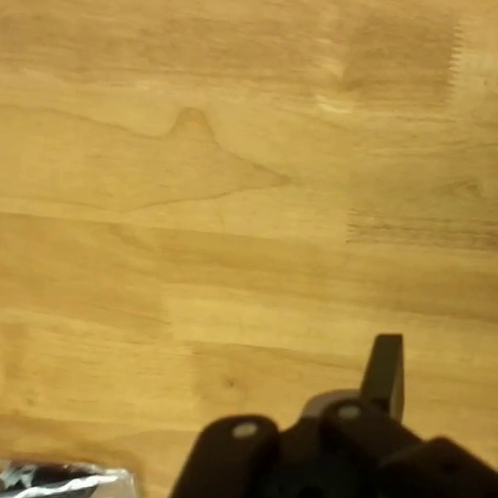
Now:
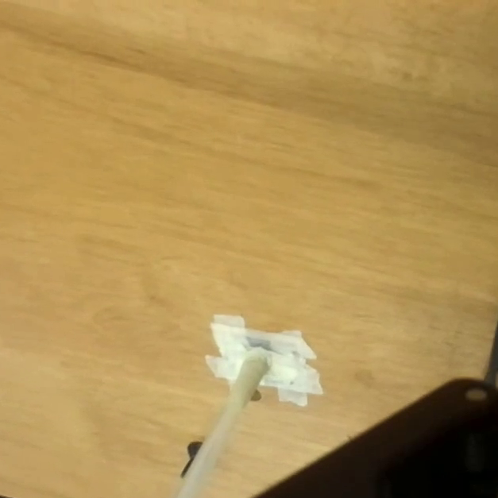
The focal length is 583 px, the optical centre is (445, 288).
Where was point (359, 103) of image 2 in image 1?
[443, 372]
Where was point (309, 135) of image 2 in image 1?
[420, 385]
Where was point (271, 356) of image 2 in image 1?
hidden
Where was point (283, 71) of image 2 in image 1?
[411, 363]
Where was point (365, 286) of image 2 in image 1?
hidden
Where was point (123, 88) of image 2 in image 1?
[335, 375]
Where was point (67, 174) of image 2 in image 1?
[296, 413]
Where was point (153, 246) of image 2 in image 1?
hidden
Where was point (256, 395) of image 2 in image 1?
out of view
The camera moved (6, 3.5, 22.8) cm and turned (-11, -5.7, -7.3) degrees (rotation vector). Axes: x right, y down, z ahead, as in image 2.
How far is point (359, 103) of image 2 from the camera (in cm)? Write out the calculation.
Same point in image 1: (443, 372)
Lens distortion: small
Without the rotation = (443, 372) rotated by (11, 5.7, 7.3) degrees = (497, 263)
Shift in y = 263 − 103 = 160 px
Pixels from centre = 263 − 288 = -25 px
Depth = (focal length × move down − pixels from centre × move ahead) ÷ shift = (583 × 3.5 − (-25) × 22.8) ÷ 160 = (2040.5 − (-570)) ÷ 160 = 2610.5 ÷ 160 = 16.3 cm
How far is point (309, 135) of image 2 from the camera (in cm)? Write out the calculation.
Same point in image 1: (420, 385)
Lens distortion: small
Without the rotation = (420, 385) rotated by (11, 5.7, 7.3) degrees = (473, 272)
Shift in x = 473 − 309 = 164 px
Pixels from centre = 473 − 445 = 28 px
Depth = (focal length × move right − pixels from centre × move ahead) ÷ shift = (583 × 6 − 28 × 22.8) ÷ 164 = (3498 − 638.4) ÷ 164 = 2859.6 ÷ 164 = 17.4 cm
